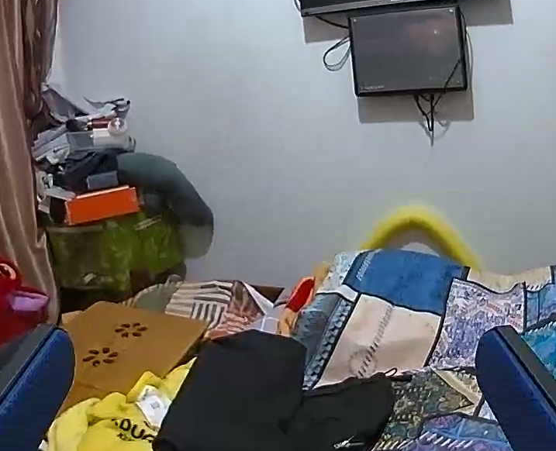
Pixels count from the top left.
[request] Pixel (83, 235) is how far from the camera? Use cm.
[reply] 172.5 cm
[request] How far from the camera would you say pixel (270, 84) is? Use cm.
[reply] 179.6 cm
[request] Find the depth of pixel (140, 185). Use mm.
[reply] 1786 mm
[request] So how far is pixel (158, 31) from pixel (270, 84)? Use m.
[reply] 0.601 m
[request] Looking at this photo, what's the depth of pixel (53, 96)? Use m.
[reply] 2.019 m
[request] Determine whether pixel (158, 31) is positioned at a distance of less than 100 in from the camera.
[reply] yes
